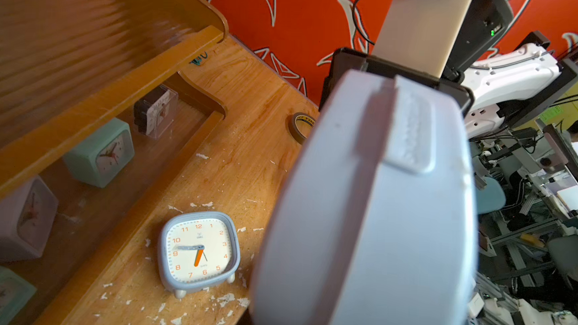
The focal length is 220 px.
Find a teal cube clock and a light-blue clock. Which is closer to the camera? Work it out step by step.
Teal cube clock: pixel (104, 152), depth ≈ 25.0 cm
Light-blue clock: pixel (198, 246), depth ≈ 29.0 cm
Depths: 25.0 < 29.0
Closer to the camera: teal cube clock
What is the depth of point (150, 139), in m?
0.350
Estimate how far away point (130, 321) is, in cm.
24.3
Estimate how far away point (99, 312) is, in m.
0.233
